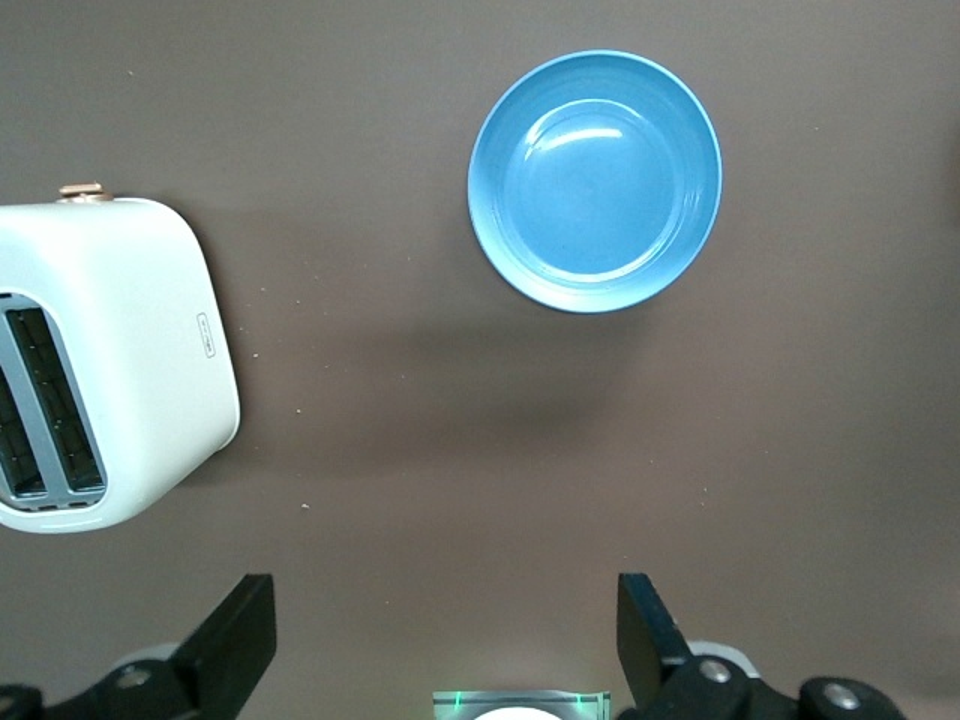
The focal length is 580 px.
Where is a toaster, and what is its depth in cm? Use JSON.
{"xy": [117, 383], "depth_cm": 38.0}
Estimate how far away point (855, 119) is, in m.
0.456
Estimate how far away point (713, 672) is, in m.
0.103
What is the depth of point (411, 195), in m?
0.488
